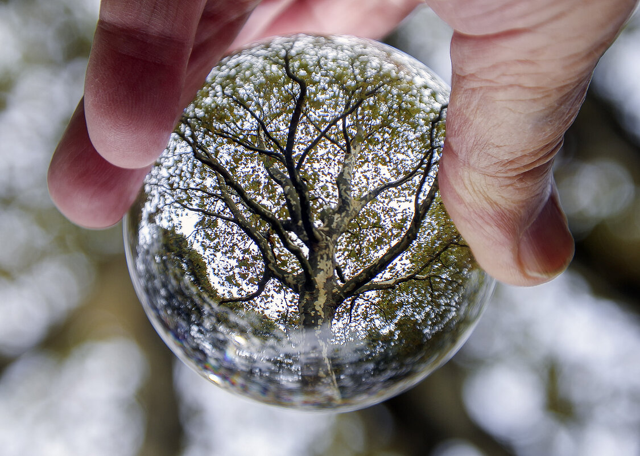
### From the camera, how far is the crystal ball located at <306, 226>?
a: 12.2 inches
b: 26.7 inches
c: 2.5 inches
d: 5.6 inches
d

### Camera-to-spot at pixel <599, 29> range?
a: 10.2 inches
b: 5.4 inches
c: 1.5 inches
d: 2.8 inches
b

### Quick one: depth of the spot at pixel <147, 82>?
a: 12.0 inches
b: 6.3 inches
b

### How much is the distance from the spot at pixel <324, 202> to the crystal ball located at <306, 226>?
0.2 inches

### The spot at pixel <502, 249>: less than 4 inches from camera?
a: No
b: Yes
a

